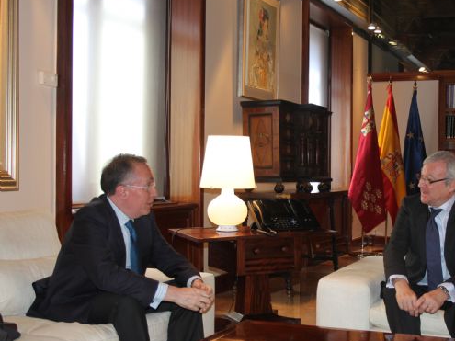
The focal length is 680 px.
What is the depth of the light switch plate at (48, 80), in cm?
414.3
